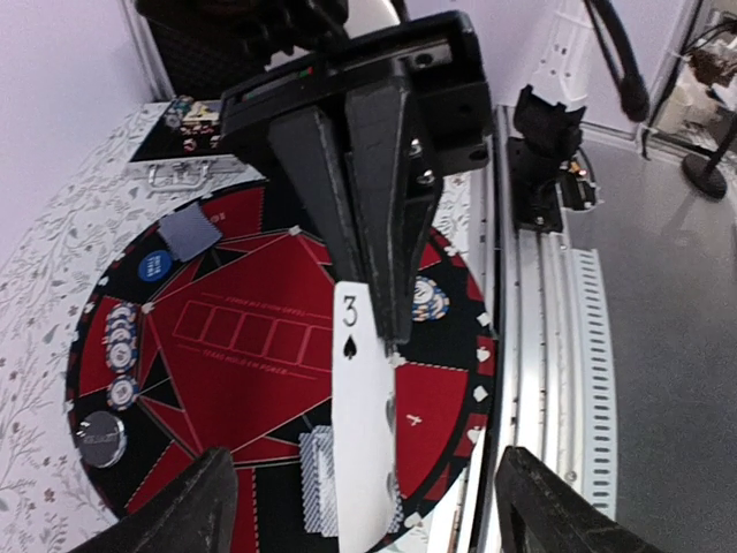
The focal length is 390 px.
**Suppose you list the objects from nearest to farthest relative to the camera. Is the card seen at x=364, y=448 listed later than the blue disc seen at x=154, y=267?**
no

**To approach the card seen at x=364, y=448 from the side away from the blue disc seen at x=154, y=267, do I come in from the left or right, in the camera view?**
right

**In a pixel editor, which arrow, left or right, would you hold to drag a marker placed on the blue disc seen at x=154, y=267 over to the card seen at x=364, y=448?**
right

